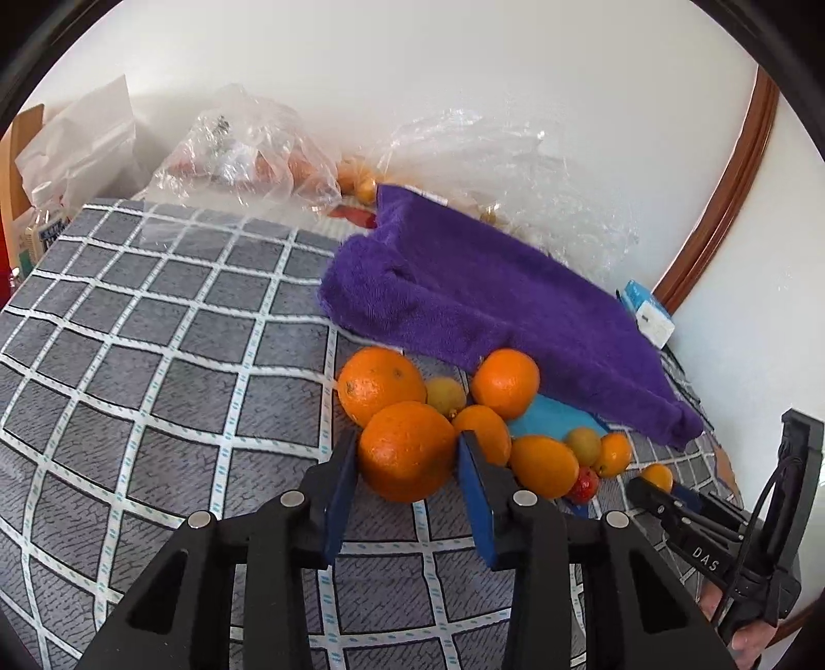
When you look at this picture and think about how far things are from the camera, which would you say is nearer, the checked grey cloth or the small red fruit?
the checked grey cloth
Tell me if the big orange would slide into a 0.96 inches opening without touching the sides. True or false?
false
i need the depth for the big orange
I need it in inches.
4.0 inches
